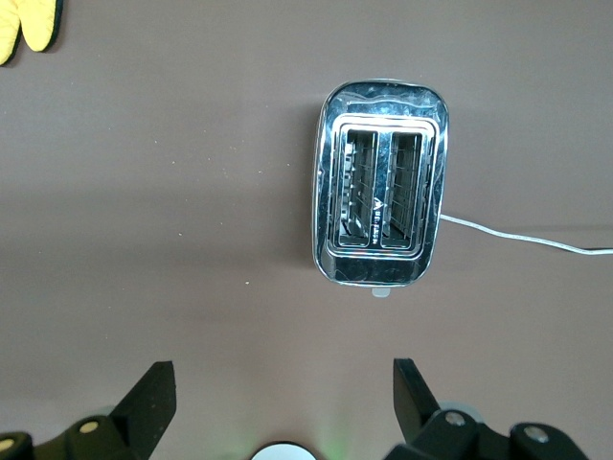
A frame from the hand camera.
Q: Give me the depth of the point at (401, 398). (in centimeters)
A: 13.9 centimeters.
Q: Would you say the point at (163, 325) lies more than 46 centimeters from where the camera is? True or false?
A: True.
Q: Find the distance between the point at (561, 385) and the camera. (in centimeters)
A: 70.3 centimeters.
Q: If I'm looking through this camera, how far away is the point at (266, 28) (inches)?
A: 22.0 inches.
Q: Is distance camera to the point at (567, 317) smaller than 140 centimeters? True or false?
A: True.
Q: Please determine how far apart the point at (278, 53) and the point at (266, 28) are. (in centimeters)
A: 3.9 centimeters.
